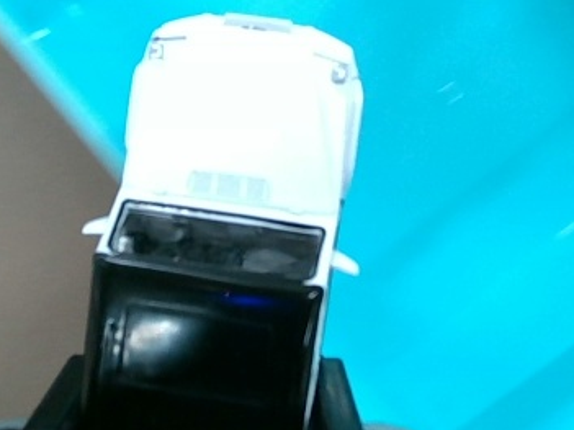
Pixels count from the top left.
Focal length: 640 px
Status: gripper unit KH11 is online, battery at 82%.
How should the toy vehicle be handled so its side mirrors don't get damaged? Grip the body, avoiding the mirrors
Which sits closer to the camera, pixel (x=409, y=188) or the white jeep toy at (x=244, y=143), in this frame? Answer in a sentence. When pixel (x=409, y=188) and the white jeep toy at (x=244, y=143) are compared by distance to the camera, the closer is the white jeep toy at (x=244, y=143).
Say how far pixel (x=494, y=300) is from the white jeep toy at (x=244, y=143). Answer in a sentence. Pixel (x=494, y=300) and the white jeep toy at (x=244, y=143) are 23.5 centimeters apart.
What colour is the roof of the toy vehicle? Black
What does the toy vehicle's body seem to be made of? Painted metal or hard plastic
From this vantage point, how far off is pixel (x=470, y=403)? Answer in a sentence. The camera sees pixel (x=470, y=403) at a depth of 34.3 centimeters.
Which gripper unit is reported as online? The gripper unit online is KH11.
